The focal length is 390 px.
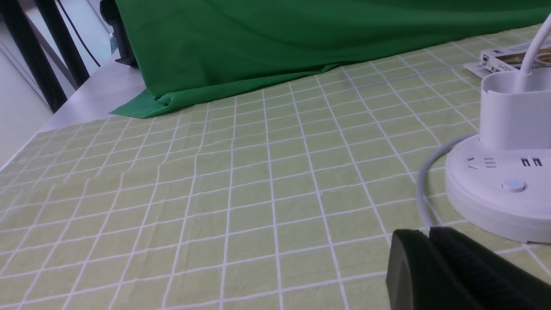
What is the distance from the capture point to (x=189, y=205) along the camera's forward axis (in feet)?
1.418

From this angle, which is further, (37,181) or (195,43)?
(195,43)

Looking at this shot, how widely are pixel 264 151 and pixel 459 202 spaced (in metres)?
0.243

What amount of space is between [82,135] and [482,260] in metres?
0.696

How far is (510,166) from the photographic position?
0.328 meters

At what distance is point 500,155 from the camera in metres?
0.344

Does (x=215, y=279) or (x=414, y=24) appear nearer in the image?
(x=215, y=279)

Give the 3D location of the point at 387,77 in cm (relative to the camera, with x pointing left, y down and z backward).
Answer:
(-17.3, -12.9, -61.1)

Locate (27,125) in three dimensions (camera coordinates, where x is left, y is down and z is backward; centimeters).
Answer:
(128.4, -18.0, -201.4)

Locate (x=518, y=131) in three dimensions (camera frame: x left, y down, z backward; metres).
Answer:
(-0.208, -0.024, -0.336)

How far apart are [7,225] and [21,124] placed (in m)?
1.806

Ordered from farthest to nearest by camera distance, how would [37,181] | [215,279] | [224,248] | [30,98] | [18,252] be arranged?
1. [30,98]
2. [37,181]
3. [18,252]
4. [224,248]
5. [215,279]

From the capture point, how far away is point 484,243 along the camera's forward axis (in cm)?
30.6

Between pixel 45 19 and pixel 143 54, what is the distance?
78.5 cm

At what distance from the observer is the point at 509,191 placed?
12.01 inches

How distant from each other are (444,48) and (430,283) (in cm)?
65.9

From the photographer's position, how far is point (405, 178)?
1.292 ft

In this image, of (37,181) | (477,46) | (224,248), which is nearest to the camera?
(224,248)

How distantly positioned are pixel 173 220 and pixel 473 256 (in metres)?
0.356

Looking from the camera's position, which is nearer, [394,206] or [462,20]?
[394,206]

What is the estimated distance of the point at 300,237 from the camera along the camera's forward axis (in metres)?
0.353

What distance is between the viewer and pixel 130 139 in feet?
2.022

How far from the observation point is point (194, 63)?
2.268 feet
